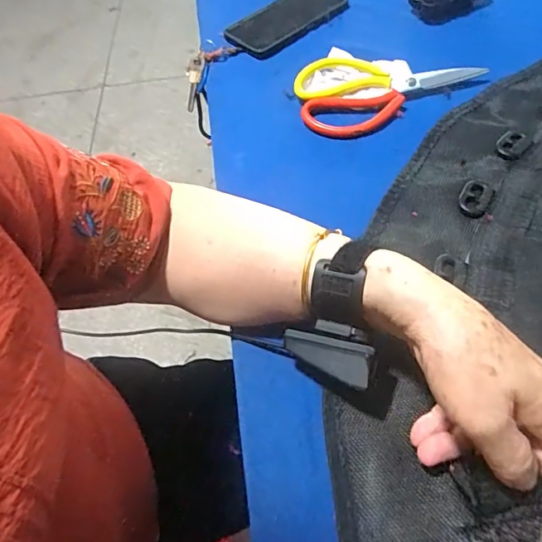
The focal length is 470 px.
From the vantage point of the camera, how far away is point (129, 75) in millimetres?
1784

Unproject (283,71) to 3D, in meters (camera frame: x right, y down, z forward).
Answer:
(0.017, -0.240, 0.534)

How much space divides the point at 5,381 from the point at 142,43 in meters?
1.98

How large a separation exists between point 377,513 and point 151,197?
0.26 m

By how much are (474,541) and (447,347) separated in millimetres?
120

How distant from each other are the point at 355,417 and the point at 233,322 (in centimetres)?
11.3

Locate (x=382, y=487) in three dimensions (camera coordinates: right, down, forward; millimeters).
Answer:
(73, 135, 309)

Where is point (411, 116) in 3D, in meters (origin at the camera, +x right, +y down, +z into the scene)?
(0.153, -0.168, 0.475)

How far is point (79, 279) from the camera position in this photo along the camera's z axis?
33.4cm

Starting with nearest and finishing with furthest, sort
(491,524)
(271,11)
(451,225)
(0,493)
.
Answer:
(0,493), (491,524), (451,225), (271,11)

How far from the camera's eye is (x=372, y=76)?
497 mm

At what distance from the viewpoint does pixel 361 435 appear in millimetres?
326

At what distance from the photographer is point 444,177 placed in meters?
0.42

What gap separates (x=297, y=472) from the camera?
32.3cm

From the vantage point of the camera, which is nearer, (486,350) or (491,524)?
(486,350)

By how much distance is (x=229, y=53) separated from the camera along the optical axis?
1.854ft

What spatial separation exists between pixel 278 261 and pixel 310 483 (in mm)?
145

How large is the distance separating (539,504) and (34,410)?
288 millimetres

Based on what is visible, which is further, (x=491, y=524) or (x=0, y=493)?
(x=491, y=524)

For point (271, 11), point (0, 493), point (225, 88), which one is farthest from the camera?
point (271, 11)

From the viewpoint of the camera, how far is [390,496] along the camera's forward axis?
1.005 ft

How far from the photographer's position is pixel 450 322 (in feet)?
0.85

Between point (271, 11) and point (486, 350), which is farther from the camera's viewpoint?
point (271, 11)
